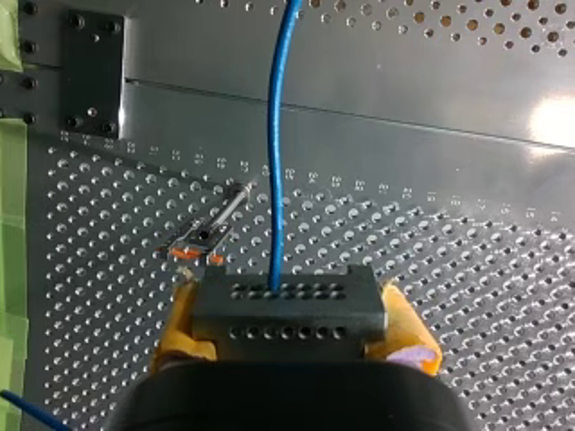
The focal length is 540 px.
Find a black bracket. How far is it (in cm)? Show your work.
Location: (92, 31)
Endpoints: (62, 72), (123, 74)
Size in the image = sqrt((123 - 62)**2 + (74 - 72)**2) = 61 px
Real size ~ 5.3 cm
Distance from the camera = focal length * real size / size in the image = 540 * 5.3 / 61 = 46.9 cm
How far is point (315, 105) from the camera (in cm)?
44.1
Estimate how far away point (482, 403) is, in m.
0.500
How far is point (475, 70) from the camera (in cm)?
41.9
